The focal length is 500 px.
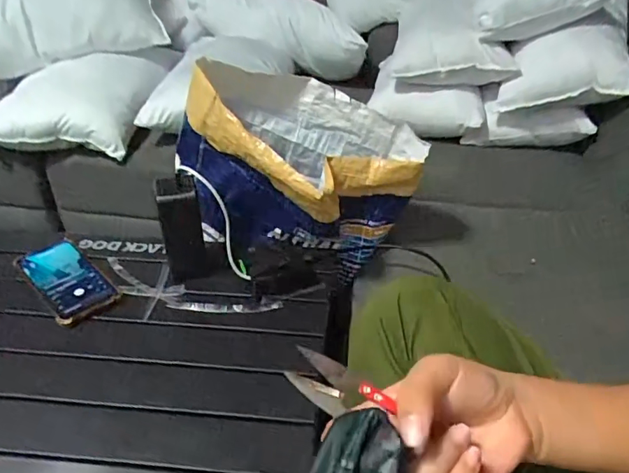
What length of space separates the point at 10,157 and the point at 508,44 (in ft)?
3.389

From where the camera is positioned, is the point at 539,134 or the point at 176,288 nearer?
the point at 176,288

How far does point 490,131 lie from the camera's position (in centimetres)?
107.4

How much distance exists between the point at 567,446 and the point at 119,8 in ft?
3.768

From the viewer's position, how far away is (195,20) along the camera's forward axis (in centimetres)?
132.9

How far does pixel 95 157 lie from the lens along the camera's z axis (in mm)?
1016

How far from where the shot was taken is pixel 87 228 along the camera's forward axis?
1148mm

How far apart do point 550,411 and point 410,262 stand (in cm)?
45.4

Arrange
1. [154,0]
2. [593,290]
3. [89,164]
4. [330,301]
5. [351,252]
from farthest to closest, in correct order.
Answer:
[154,0]
[89,164]
[593,290]
[351,252]
[330,301]

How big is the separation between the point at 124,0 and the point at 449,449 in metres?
1.117

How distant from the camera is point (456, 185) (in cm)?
114.7

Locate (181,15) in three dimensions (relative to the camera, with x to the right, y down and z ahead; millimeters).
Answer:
(-355, -588, 1331)

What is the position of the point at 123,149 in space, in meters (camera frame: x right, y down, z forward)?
(-0.381, -0.174, 0.997)

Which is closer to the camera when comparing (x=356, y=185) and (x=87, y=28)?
(x=356, y=185)

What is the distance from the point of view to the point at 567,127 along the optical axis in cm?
104.8

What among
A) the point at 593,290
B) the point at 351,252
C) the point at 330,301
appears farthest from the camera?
the point at 593,290

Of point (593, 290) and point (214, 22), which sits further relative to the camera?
point (214, 22)

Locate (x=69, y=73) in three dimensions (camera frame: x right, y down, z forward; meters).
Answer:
(-0.505, -0.336, 1.029)

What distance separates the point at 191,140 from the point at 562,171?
0.813 m

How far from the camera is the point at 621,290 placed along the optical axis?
925mm

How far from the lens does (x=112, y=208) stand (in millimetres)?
1106

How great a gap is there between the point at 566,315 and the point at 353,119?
1.844 feet

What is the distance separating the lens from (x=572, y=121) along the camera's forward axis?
3.377ft
